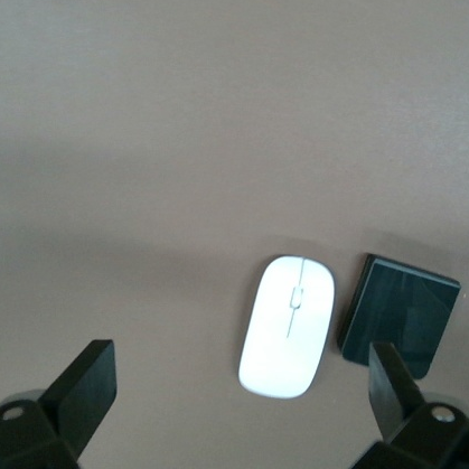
- Can you estimate how long the mouse is? In cm, please.
- 11 centimeters
- Quick check: width of the mouse? In cm, please.
- 6 centimeters
- Estimate depth: the mouse. In cm, please.
- 31 centimeters
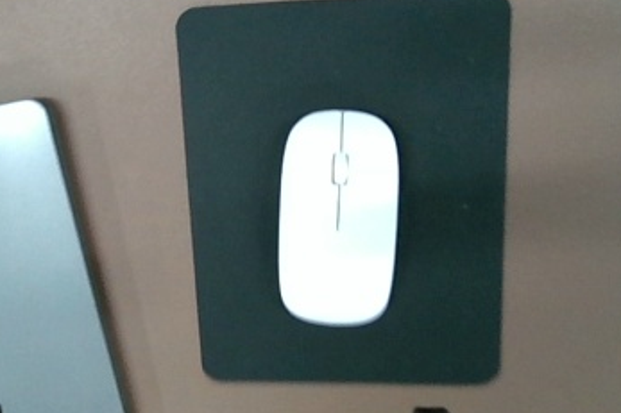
- Estimate depth: the mouse. In cm, please.
- 34 centimeters
